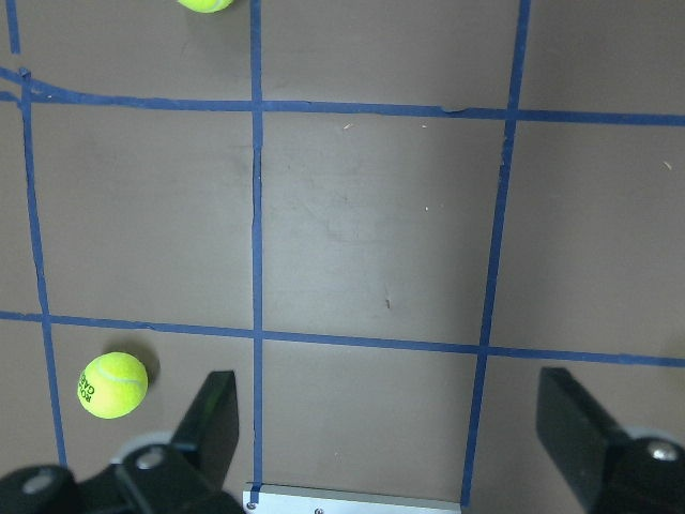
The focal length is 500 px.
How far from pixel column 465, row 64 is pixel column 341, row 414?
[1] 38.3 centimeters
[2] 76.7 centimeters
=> 1
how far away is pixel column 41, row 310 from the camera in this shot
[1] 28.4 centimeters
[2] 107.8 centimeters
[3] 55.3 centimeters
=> 3
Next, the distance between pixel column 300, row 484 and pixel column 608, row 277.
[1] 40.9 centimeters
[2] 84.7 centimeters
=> 1
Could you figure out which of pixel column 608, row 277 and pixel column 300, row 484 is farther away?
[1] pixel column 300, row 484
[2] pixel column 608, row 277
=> 1
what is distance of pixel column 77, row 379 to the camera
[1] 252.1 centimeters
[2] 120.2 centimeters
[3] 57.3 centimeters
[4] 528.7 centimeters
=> 3
